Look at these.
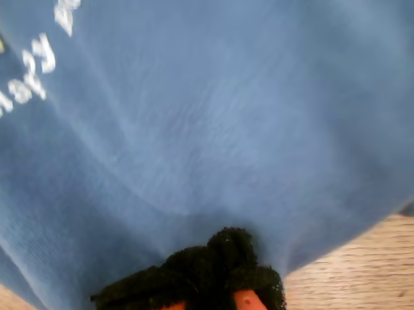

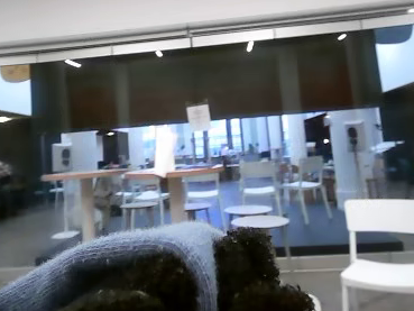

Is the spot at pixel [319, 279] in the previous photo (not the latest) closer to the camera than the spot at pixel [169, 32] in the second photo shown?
Yes.
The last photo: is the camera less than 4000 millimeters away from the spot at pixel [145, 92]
Yes.
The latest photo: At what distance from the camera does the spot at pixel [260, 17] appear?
2844 millimeters.
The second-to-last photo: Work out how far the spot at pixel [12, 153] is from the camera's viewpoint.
98 millimeters.
